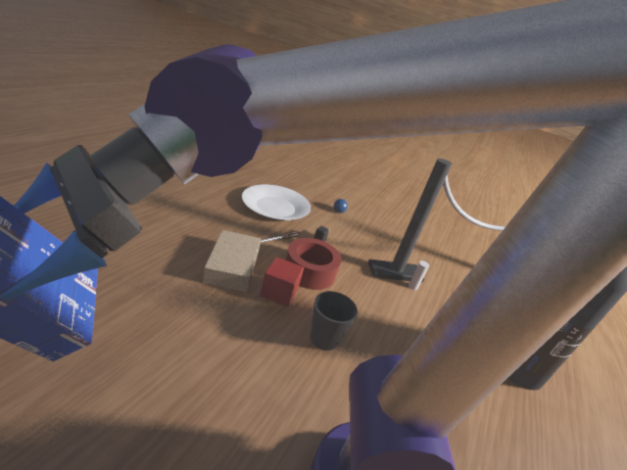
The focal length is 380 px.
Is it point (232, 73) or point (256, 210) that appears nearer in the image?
point (232, 73)

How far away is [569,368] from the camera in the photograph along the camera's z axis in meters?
0.73

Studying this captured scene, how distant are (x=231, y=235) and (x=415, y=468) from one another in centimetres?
54.3

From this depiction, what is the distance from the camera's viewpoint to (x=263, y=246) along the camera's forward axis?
83.1cm

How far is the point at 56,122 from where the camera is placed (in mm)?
1100

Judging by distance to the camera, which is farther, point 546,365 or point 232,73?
point 546,365

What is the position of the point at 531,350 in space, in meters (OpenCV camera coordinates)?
(0.162, 0.086, 0.283)

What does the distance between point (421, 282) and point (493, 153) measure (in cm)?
151.0

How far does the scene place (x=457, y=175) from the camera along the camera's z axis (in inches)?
62.11

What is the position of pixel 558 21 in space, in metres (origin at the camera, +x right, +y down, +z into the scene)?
(0.135, -0.118, 0.210)

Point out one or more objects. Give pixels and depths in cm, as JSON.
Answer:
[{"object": "cylinder", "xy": [418, 275], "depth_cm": 80.8}, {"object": "box", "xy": [232, 261], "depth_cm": 70.2}, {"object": "cup", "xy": [334, 309], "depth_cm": 64.9}]

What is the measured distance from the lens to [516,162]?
2020 millimetres

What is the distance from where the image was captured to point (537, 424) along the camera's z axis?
0.60 meters

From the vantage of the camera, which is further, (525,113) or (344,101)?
(344,101)

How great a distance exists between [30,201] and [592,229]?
43.9 cm

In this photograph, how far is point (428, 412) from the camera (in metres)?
0.33

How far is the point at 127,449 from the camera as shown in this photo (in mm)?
435

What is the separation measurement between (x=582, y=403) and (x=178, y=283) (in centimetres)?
73.8
